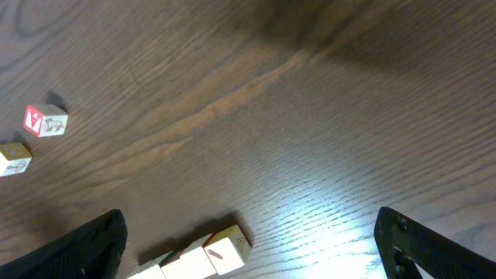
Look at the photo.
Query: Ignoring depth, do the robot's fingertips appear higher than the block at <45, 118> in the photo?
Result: No.
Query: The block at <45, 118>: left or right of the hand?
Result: The block at <45, 118>? left.
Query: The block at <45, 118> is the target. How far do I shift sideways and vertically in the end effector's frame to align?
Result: Go 235 millimetres to the left and 29 millimetres down.
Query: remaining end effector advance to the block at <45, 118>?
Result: 200 millimetres ahead.
